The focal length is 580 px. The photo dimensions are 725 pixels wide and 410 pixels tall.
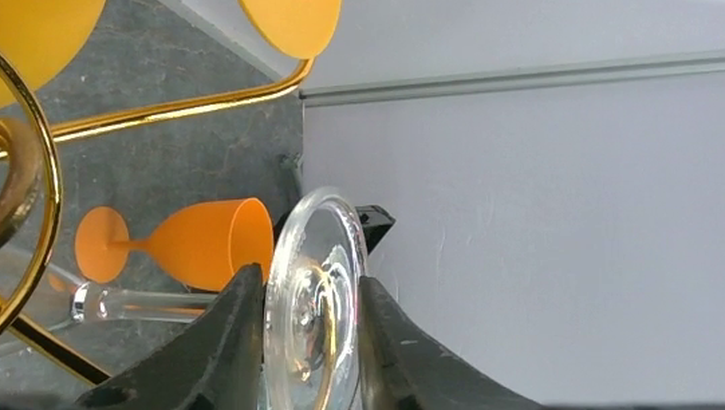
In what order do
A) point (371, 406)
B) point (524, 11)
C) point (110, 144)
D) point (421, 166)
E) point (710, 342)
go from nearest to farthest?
point (371, 406), point (110, 144), point (524, 11), point (710, 342), point (421, 166)

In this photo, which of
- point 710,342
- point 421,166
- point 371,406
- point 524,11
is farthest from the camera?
point 421,166

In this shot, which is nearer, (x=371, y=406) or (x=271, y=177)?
(x=371, y=406)

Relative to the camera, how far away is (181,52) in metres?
0.682

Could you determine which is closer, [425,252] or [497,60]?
[497,60]

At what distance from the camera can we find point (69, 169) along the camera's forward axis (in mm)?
507

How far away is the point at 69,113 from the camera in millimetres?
508

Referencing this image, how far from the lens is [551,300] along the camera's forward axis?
0.944 meters

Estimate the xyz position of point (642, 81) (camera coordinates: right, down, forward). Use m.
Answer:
(0.438, -0.195, 0.941)

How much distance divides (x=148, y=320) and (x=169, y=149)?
7.68 inches

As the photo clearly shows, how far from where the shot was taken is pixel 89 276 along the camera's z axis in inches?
20.78

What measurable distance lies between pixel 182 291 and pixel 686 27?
2.468 ft

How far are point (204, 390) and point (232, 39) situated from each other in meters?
0.790

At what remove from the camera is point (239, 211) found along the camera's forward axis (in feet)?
1.649

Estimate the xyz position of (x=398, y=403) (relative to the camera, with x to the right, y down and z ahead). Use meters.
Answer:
(0.004, 0.024, 0.071)

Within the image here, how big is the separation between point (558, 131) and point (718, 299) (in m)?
0.340

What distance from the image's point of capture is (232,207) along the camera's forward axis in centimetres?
48.4

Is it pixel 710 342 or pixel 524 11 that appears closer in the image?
pixel 524 11

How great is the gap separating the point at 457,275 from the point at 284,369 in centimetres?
87.4

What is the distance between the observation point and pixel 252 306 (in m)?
0.116

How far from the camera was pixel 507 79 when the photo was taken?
3.226 feet

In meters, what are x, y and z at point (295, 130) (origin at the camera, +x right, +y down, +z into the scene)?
(-0.120, -0.130, 1.010)

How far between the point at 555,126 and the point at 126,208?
69.2 centimetres
